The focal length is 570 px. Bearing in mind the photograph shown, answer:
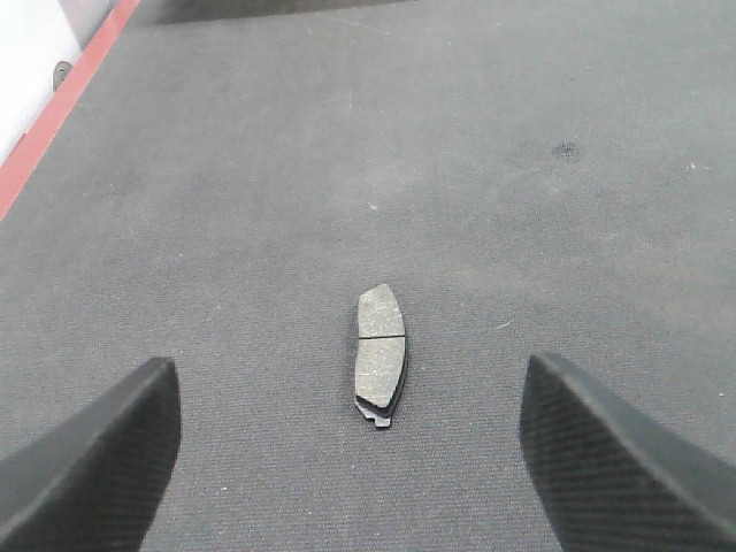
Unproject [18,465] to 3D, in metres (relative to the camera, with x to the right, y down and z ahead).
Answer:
(-0.046, 0.029, 0.078)

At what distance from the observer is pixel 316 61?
720mm

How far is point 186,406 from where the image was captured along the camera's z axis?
15.37 inches

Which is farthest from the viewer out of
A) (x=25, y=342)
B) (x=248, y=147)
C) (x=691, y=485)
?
(x=248, y=147)

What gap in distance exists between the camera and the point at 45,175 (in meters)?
0.61

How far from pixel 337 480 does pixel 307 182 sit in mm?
291

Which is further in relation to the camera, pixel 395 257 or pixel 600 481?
pixel 395 257

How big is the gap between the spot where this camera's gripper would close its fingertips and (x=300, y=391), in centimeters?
27.7

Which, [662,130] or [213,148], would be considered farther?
[213,148]

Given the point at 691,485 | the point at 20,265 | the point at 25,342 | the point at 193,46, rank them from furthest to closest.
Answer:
the point at 193,46, the point at 20,265, the point at 25,342, the point at 691,485

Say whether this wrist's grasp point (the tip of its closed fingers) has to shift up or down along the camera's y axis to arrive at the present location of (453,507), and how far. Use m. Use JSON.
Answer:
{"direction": "down", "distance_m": 0.116}

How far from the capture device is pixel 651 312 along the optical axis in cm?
39.6

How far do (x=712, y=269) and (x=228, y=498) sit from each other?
36.7cm

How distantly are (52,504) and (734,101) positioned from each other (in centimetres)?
64.8

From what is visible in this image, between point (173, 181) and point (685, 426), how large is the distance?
18.86 inches

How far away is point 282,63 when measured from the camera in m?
0.73

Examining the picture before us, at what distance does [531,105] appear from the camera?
0.59 m

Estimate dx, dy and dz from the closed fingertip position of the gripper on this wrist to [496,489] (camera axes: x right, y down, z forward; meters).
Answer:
(0.081, 0.107, 0.208)

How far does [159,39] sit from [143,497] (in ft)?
2.75

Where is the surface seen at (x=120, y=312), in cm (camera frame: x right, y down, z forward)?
(-18.7, 4.9, 45.7)

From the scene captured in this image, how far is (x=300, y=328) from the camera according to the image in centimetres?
42.4

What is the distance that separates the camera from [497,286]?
0.43 metres

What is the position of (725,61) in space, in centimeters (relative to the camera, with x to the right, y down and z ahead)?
(38.8, -19.9, 59.8)

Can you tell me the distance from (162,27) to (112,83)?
0.16 meters

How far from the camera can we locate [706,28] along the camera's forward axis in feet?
2.13

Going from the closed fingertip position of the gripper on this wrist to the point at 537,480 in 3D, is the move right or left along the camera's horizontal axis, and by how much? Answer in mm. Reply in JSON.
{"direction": "right", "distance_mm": 36}

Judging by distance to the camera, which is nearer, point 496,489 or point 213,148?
point 496,489
